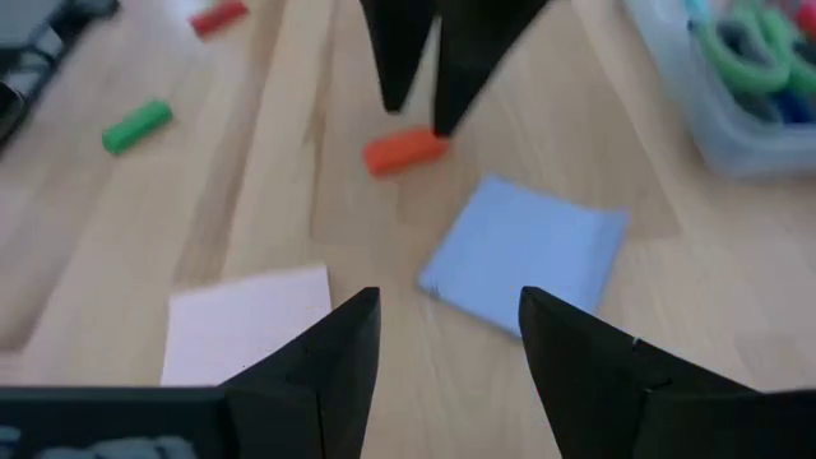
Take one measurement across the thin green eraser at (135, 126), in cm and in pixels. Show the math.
Real span ≈ 4.9 cm
Opposite edges: (105, 147), (167, 105)
Span in pixels = √((167 − 105)² + (147 − 105)²) = 75 px
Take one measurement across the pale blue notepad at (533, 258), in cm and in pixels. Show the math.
Real span ≈ 7.5 cm
Opposite edges: (452, 228), (605, 285)
Span in pixels = √((605 − 452)² + (285 − 228)²) = 163 px
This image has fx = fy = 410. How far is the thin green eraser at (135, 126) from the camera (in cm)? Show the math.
Depth = focal length × real span ÷ span in pixels = 410 × 4.9 ÷ 75 = 26.8 cm
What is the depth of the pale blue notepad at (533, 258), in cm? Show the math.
Depth = focal length × real span ÷ span in pixels = 410 × 7.5 ÷ 163 = 18.9 cm
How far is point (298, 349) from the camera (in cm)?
7.0
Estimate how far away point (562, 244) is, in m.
0.197
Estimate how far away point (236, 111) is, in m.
0.285
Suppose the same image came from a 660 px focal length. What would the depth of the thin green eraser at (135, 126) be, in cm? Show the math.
Depth = focal length × real span ÷ span in pixels = 660 × 4.9 ÷ 75 = 43.1 cm
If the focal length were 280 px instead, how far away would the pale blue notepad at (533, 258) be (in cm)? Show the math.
Depth = focal length × real span ÷ span in pixels = 280 × 7.5 ÷ 163 = 12.9 cm
